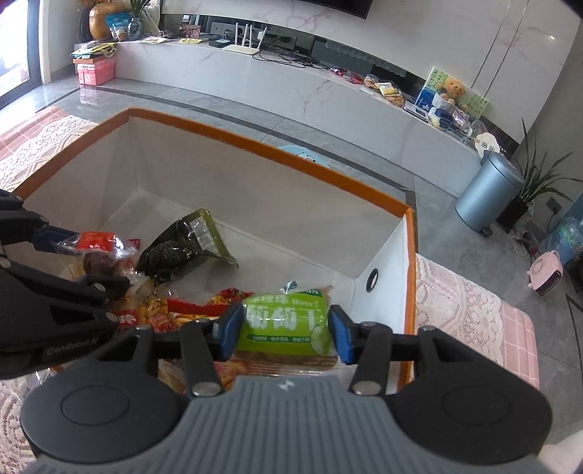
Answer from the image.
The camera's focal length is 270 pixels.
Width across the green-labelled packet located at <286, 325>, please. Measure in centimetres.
3.6
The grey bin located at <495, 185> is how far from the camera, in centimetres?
102.5
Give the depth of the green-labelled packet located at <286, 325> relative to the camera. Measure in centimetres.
11.4
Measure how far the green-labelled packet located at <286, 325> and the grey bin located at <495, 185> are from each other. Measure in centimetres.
139.0
